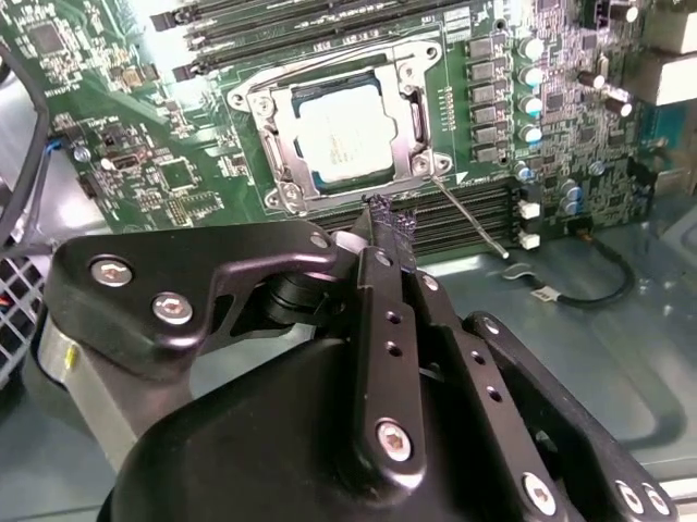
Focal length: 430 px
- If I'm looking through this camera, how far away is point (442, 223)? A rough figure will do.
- It's 25 centimeters away.
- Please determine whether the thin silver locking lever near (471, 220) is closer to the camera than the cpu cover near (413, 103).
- no
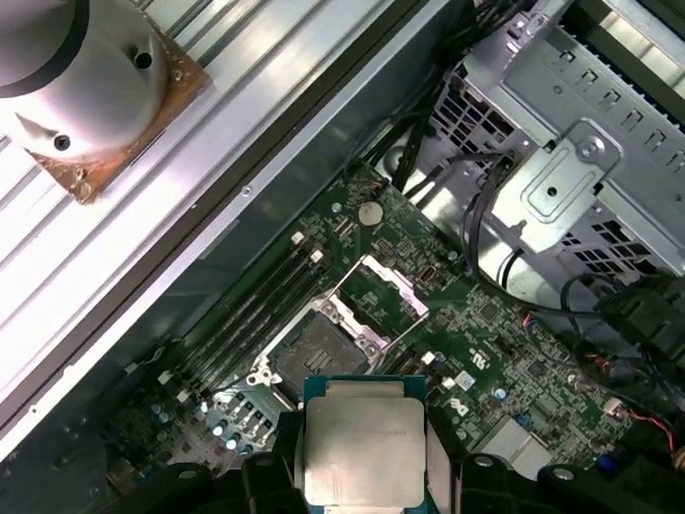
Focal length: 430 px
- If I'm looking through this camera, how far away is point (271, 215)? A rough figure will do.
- It's 28 centimeters away.
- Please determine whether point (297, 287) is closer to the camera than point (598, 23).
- no
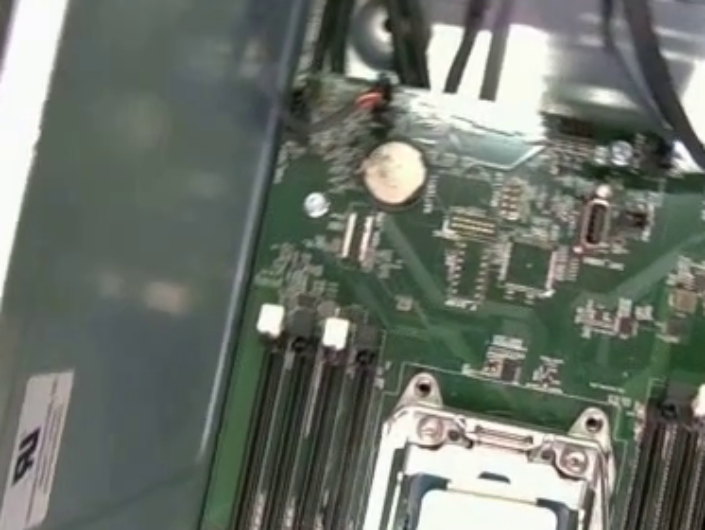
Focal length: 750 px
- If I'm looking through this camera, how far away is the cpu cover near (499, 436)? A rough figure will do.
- It's 23 centimeters away.
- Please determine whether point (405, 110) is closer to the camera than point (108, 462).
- no
